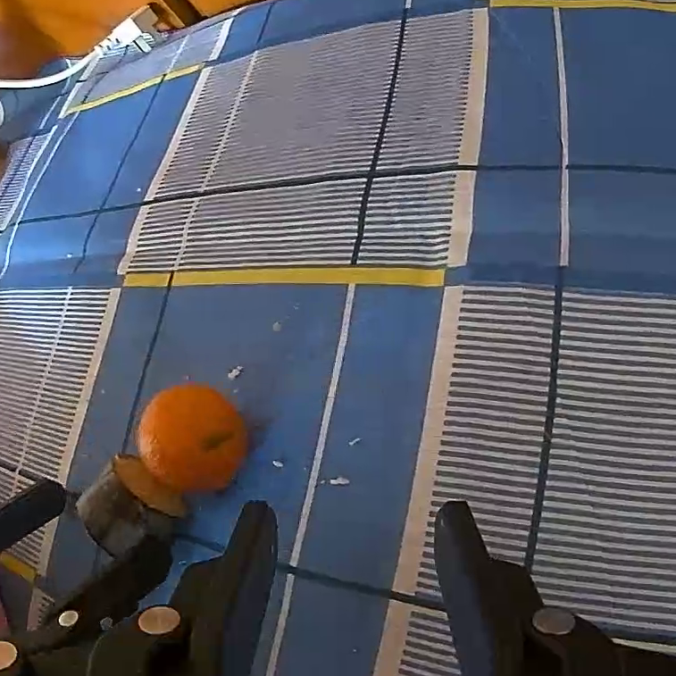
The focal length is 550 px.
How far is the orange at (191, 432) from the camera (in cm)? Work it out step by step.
Actual span ~ 3.7 cm
Edge pixels: (191, 383), (191, 490)
Apparent span = 490 - 383 = 107 px
Depth = focal length * actual span / apparent span = 550 * 3.7 / 107 = 19.0 cm
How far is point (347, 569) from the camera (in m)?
0.169
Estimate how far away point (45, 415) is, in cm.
25.1
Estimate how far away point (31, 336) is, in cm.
27.9
